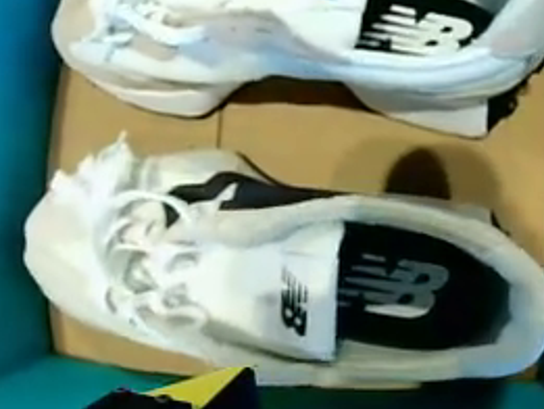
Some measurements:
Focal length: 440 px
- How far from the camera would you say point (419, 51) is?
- 205 mm
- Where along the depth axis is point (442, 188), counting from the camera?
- 243 mm
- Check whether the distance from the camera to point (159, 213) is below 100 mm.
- No
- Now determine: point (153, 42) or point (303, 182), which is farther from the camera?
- Point (303, 182)
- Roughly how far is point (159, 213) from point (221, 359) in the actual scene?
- 69 mm
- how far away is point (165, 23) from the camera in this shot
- 178 mm
